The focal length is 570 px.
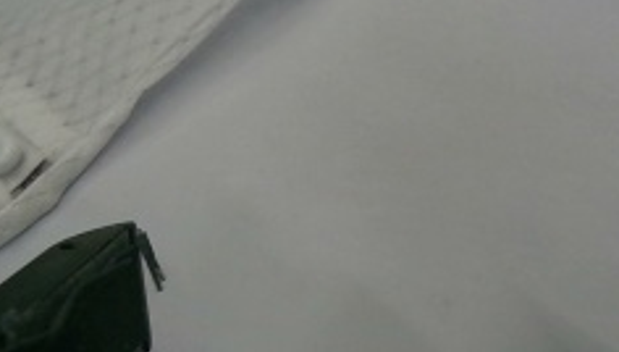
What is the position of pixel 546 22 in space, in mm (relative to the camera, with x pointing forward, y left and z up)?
(159, -68, 44)

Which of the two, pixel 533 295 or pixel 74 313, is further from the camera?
pixel 533 295

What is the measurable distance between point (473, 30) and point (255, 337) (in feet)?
0.338

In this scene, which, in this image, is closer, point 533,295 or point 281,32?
point 533,295

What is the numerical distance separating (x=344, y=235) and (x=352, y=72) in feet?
0.161

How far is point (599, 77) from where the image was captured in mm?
147

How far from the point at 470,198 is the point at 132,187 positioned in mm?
84

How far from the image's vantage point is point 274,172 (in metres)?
0.145

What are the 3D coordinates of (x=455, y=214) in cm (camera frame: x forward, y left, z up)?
(13.3, -3.5, -0.9)

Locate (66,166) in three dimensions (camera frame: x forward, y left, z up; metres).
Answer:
(0.151, 0.060, 0.002)

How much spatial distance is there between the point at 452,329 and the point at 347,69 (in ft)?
0.251

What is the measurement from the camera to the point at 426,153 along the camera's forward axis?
0.465ft

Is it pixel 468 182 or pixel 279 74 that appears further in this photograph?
pixel 279 74

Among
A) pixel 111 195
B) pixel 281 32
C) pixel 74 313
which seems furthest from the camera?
pixel 281 32

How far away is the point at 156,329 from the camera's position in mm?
128

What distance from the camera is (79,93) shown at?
16.4 cm

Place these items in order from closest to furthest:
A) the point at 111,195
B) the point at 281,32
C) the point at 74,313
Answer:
1. the point at 74,313
2. the point at 111,195
3. the point at 281,32

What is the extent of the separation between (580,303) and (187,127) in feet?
0.349

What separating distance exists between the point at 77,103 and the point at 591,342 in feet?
0.467

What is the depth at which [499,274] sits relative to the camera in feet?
0.406

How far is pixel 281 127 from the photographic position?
15.2 centimetres

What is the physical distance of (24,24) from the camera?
18.3 cm

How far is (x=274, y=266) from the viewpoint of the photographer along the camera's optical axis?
0.132 m
